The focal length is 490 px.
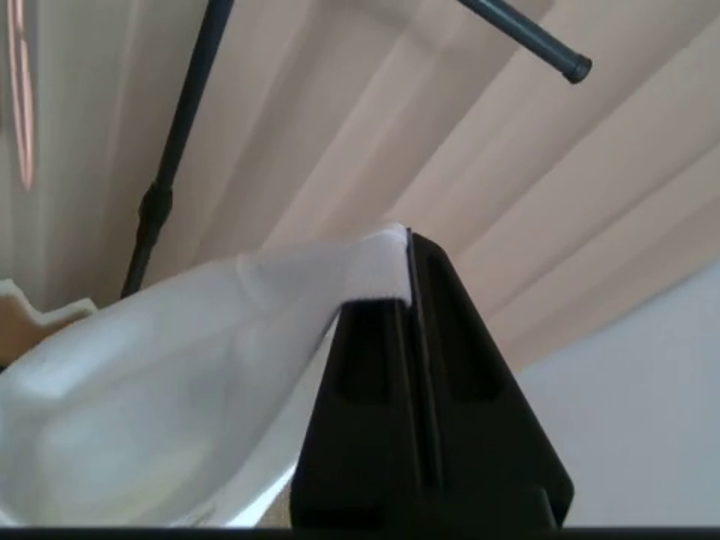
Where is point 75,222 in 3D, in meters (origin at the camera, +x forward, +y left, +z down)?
(1.039, 0.604, -0.101)

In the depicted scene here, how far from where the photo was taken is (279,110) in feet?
2.709

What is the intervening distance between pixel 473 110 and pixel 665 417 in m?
0.740

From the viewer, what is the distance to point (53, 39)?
0.704 metres

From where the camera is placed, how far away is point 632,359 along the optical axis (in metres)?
1.085

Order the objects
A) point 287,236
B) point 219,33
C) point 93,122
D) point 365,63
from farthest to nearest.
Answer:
point 287,236, point 93,122, point 365,63, point 219,33

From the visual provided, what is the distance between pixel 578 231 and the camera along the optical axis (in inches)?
37.58

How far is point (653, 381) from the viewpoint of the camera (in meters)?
1.027

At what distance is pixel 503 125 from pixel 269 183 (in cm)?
43.5

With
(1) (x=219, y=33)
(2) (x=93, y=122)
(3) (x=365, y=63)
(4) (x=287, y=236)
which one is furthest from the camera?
(4) (x=287, y=236)

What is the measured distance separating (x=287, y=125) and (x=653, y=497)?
99.5 cm

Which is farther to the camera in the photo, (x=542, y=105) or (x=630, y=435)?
(x=630, y=435)

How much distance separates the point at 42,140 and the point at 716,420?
4.293 feet

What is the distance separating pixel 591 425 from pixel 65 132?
4.051 feet

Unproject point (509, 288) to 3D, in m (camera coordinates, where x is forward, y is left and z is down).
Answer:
(1.106, -0.340, 0.042)

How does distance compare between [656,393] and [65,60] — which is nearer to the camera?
[65,60]

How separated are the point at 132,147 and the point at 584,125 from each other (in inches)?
30.88

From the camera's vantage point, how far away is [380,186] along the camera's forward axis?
2.970 ft

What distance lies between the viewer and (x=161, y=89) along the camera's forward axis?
0.785m

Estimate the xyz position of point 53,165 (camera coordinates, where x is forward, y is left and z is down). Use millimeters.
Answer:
(884, 556, -189)

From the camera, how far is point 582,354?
1203mm

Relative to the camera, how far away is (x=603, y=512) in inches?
40.47
